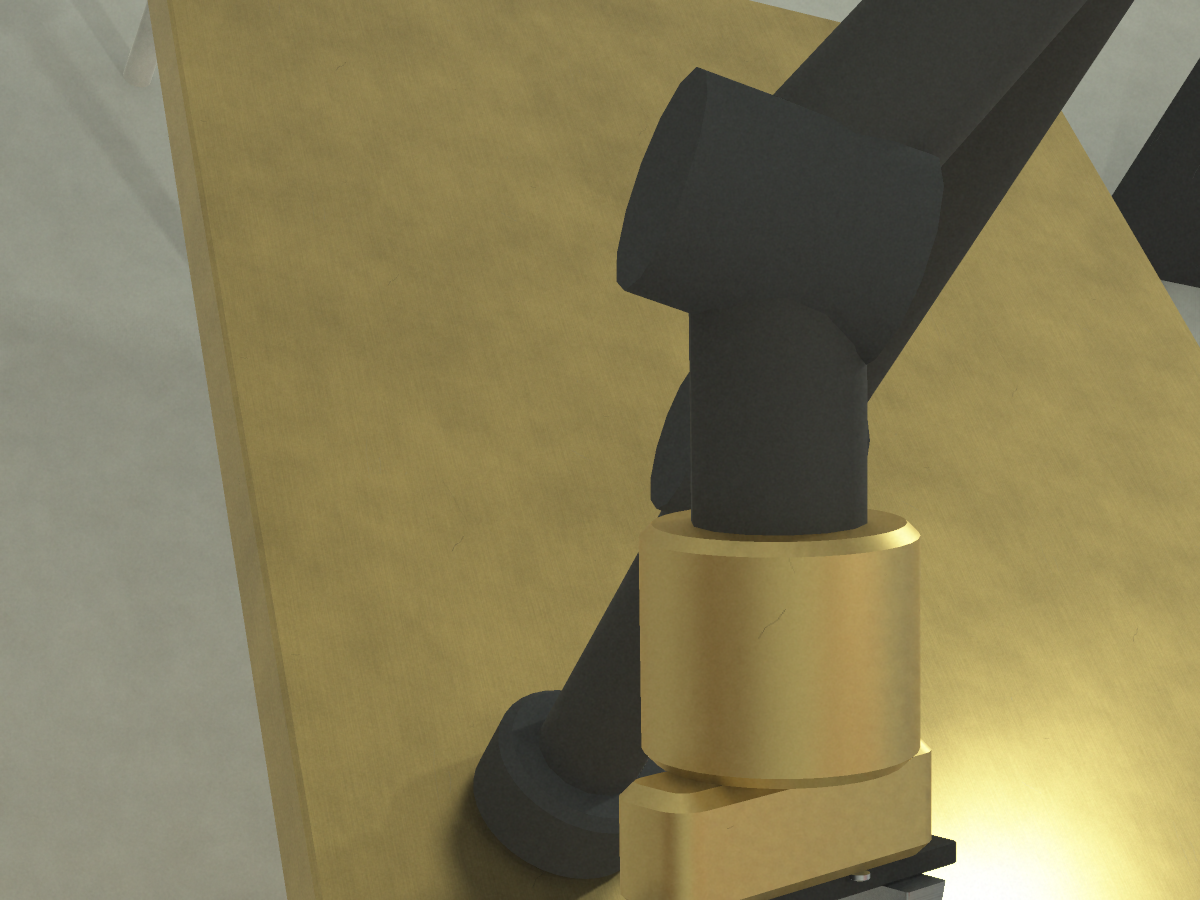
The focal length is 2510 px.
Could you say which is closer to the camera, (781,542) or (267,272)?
(781,542)

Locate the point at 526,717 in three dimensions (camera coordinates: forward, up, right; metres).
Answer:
(0.946, -0.101, -0.028)

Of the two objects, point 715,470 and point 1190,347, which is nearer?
point 715,470

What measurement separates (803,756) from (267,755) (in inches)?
17.50

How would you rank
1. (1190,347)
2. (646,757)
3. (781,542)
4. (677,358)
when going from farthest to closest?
(1190,347)
(677,358)
(646,757)
(781,542)

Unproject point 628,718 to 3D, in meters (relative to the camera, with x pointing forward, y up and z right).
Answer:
(0.904, -0.097, 0.010)

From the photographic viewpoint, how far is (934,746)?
108.3 cm

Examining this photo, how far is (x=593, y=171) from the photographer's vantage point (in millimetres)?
1327

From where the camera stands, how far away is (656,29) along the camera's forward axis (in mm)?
1474

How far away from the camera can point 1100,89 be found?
3.364 m

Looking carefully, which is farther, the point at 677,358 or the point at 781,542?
the point at 677,358

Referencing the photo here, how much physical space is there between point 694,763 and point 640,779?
1.4 cm

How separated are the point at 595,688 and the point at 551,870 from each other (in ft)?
0.257

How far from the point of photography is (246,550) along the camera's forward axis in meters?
1.026

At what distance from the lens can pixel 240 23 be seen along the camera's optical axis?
1300 millimetres

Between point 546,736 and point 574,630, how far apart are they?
121mm

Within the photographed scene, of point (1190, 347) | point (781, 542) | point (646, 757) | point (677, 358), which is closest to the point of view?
point (781, 542)

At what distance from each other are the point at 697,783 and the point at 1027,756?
56.5 centimetres

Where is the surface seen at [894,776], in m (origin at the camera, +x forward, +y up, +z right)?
(0.598, -0.078, 0.070)

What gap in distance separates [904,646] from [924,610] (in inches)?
23.28

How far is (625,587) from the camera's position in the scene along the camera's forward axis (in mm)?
889

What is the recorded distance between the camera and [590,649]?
90.9 centimetres

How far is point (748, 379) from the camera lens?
560 mm
